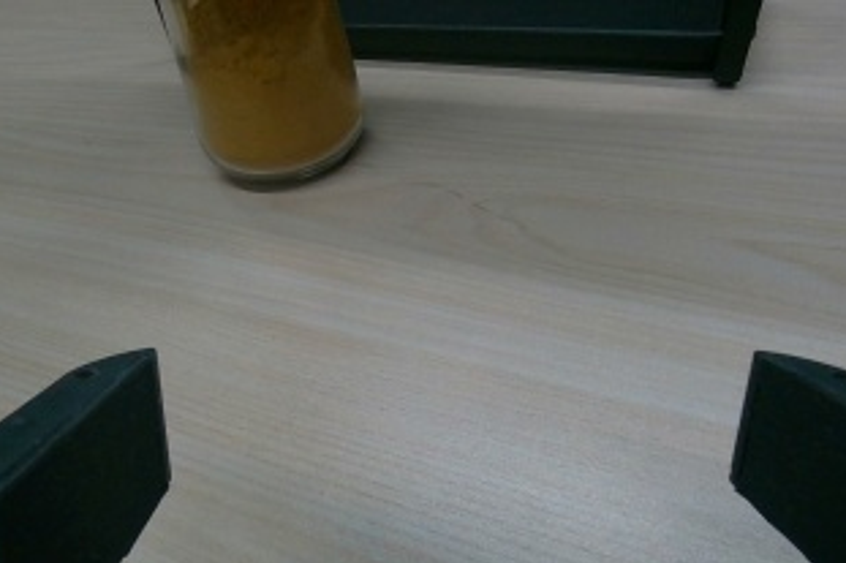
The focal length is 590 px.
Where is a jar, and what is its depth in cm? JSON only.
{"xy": [259, 47], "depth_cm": 25.5}
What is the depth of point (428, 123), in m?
0.329
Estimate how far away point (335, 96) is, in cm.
28.9
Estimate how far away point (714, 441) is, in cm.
18.2
